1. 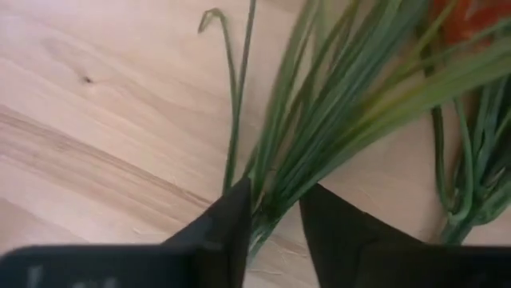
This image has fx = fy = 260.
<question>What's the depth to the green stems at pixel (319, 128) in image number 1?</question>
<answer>I'd estimate 108 millimeters.</answer>
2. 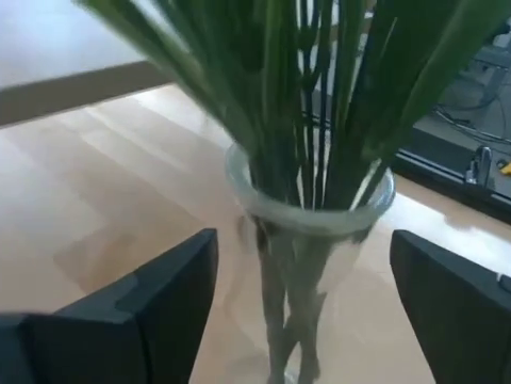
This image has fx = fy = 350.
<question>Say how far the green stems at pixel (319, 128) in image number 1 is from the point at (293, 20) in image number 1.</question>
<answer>Somewhere around 47 millimeters.</answer>
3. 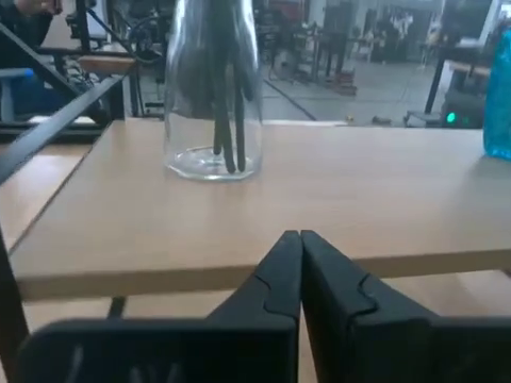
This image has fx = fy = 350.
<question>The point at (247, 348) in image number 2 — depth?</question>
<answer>It's about 201 millimeters away.</answer>
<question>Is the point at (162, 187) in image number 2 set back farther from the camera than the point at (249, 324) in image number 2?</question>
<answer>yes</answer>
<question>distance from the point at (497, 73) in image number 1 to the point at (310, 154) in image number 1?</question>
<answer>About 77 millimeters, straight-line.</answer>
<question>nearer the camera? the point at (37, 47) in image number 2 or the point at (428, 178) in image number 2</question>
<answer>The point at (37, 47) in image number 2 is nearer the lens.</answer>
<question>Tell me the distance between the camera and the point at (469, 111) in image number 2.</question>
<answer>I'd say 2696 millimeters.</answer>
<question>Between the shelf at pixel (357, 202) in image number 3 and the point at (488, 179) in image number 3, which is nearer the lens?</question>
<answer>Should be the shelf at pixel (357, 202) in image number 3.</answer>
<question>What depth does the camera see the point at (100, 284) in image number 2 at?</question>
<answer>230 millimeters, roughly.</answer>
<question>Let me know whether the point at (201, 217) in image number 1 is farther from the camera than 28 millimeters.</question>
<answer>yes</answer>
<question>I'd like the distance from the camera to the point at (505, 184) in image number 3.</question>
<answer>It's about 221 millimeters away.</answer>
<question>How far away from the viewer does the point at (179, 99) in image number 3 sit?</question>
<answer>Estimated at 191 millimeters.</answer>
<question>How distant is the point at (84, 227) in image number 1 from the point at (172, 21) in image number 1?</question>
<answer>109 millimeters</answer>
